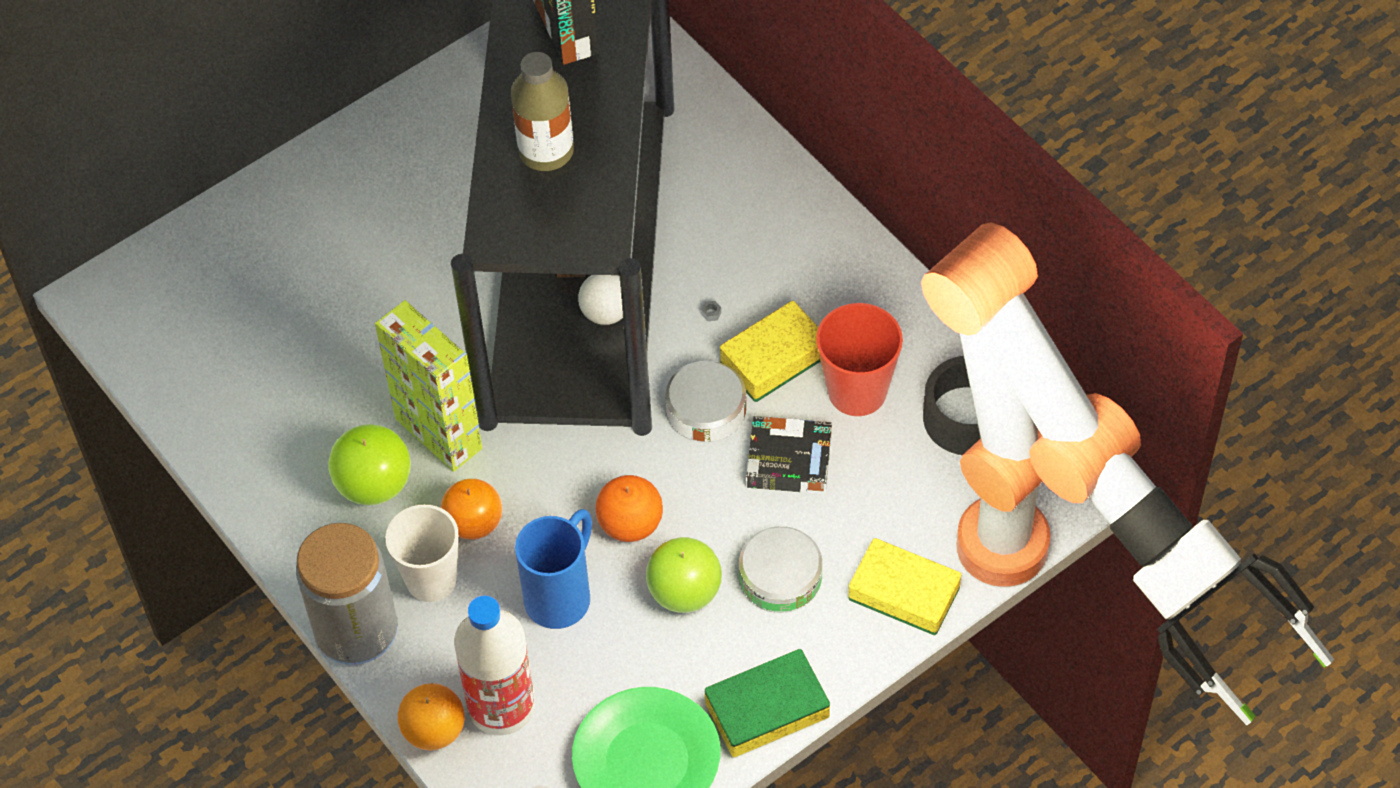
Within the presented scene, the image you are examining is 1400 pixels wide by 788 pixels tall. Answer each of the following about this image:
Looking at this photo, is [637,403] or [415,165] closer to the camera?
[637,403]

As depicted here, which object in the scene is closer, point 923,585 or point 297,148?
point 923,585

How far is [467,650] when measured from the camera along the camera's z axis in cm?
268.2

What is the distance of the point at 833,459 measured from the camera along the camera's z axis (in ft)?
9.731

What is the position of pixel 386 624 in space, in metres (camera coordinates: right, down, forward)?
(-0.312, 0.230, 2.817)

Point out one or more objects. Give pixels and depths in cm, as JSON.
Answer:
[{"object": "mug", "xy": [555, 569], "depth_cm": 289.4}]

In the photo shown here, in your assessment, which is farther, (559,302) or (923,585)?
(559,302)

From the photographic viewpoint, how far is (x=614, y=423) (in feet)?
9.808

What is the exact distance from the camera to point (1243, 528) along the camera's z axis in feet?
12.630

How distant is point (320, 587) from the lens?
8.942 feet

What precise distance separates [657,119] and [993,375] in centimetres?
71.5

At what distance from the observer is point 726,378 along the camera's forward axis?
2.982 m

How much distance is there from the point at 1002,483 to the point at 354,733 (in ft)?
4.258

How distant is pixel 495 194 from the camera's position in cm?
279.7

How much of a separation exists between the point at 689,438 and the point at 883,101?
434 millimetres

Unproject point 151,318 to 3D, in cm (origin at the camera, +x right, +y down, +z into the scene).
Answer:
(-59.9, -8.2, 308.4)

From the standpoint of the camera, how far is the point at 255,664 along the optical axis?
3.774m

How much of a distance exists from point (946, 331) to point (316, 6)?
0.771m
